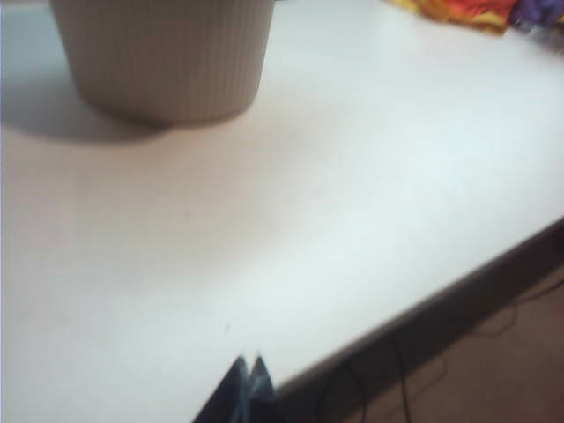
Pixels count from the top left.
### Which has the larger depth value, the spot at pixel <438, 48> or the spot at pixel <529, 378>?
The spot at pixel <529, 378>

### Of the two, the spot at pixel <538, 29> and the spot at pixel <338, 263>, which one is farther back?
The spot at pixel <538, 29>

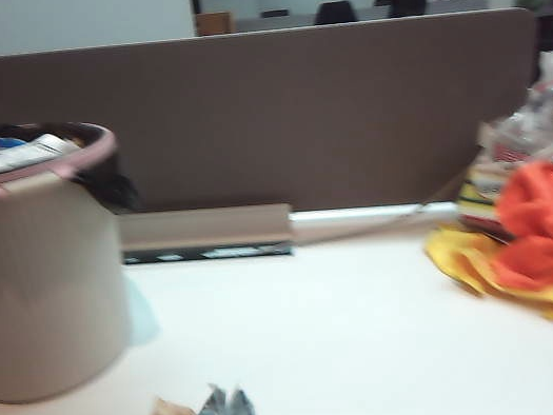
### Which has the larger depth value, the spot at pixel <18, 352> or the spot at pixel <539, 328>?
The spot at pixel <539, 328>

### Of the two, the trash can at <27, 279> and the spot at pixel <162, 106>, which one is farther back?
The spot at pixel <162, 106>

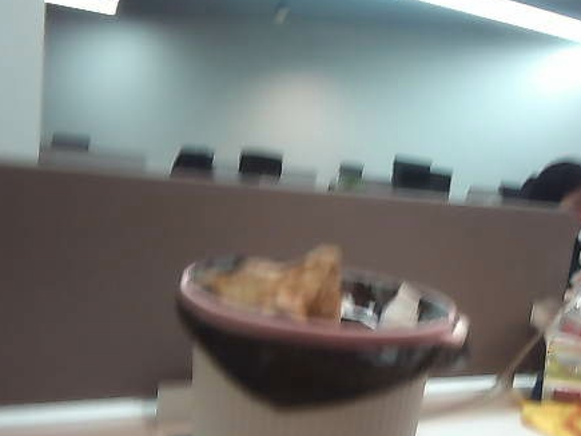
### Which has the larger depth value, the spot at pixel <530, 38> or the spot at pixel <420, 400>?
The spot at pixel <530, 38>

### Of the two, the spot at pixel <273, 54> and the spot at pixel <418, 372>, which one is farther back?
The spot at pixel <273, 54>

